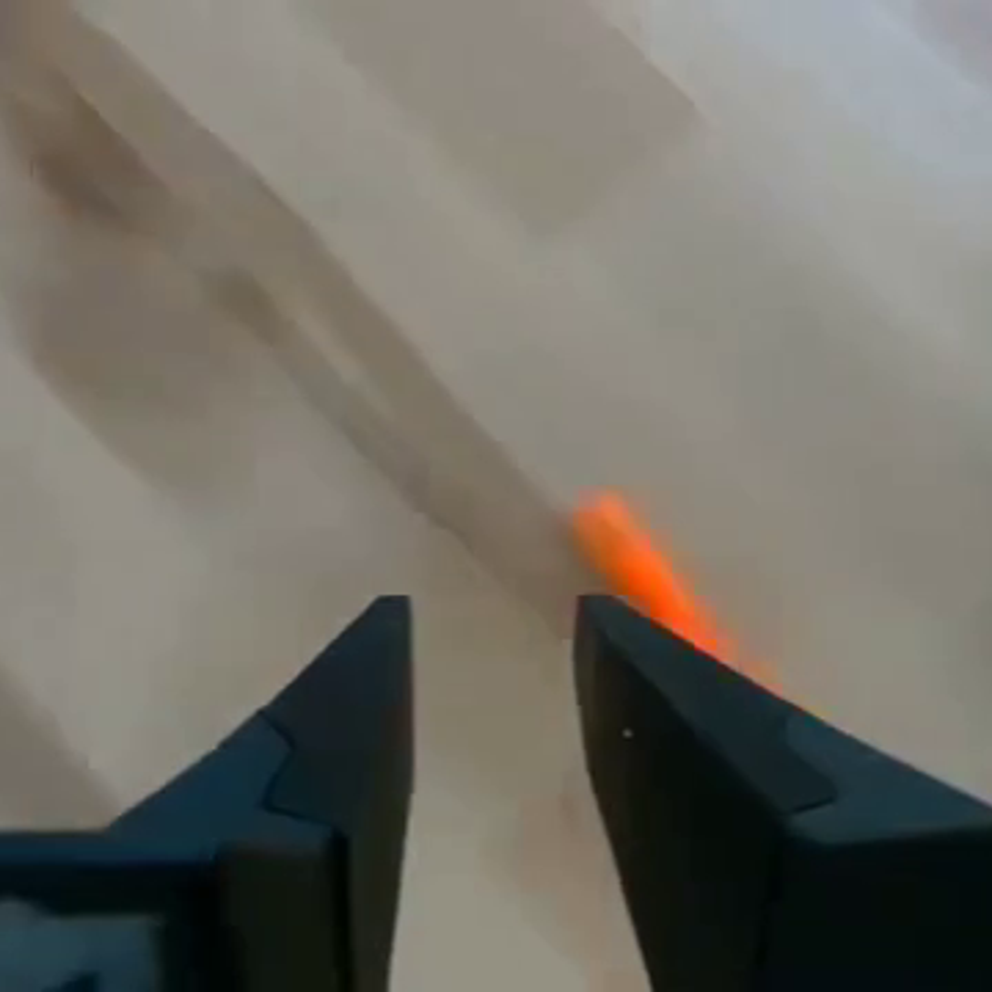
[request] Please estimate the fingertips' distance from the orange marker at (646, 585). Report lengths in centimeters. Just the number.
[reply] 7.2
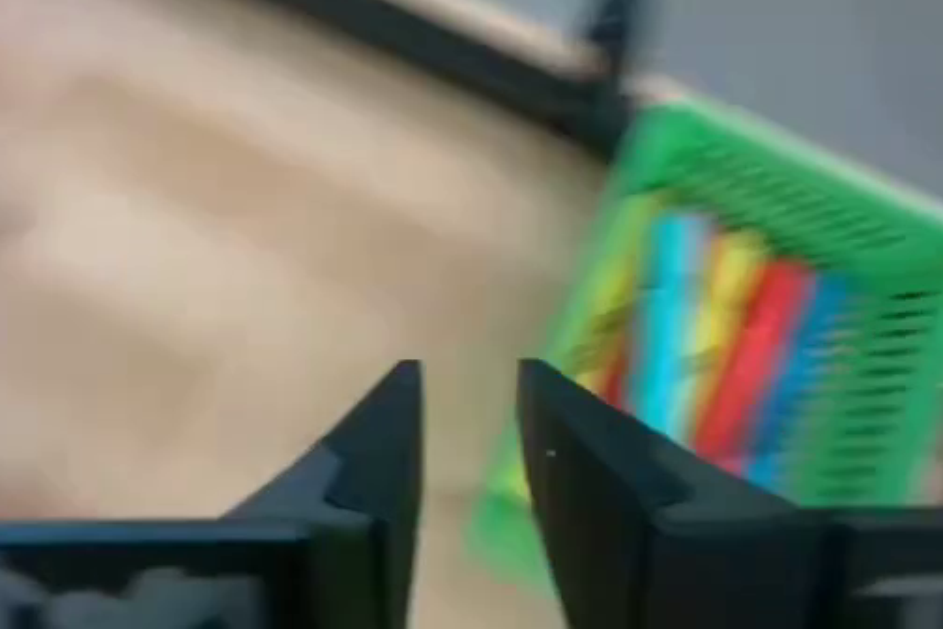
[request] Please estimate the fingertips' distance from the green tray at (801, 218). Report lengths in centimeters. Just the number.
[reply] 16.1
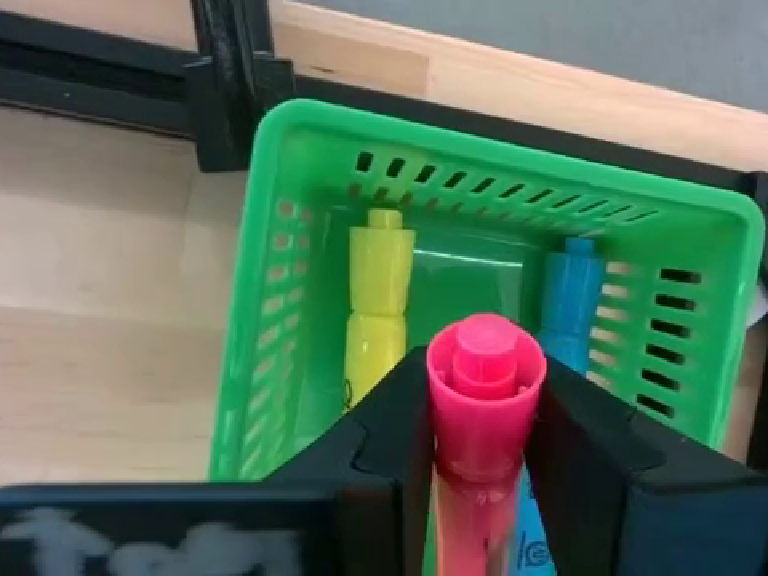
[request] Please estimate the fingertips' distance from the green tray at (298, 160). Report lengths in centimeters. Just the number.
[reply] 6.2
